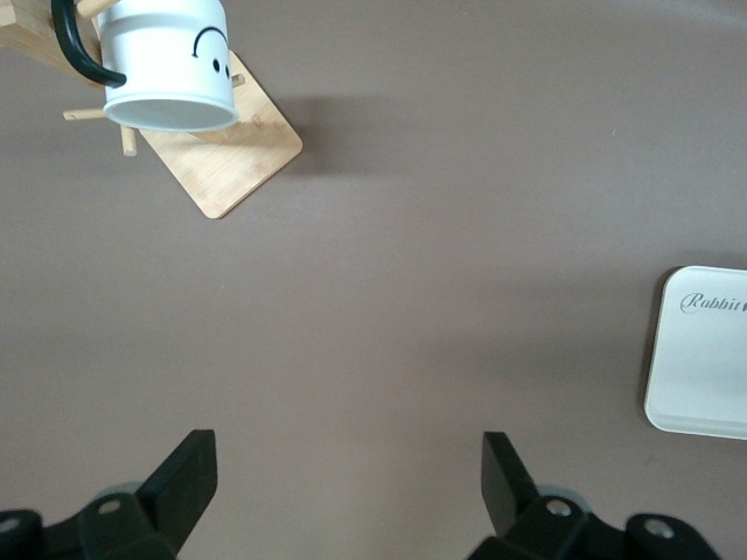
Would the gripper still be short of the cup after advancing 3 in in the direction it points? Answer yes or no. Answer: Yes
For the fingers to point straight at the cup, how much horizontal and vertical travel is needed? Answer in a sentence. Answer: The sideways and vertical offset from the gripper's axis to the cup is 5.1 in to the left and 7.7 in up.
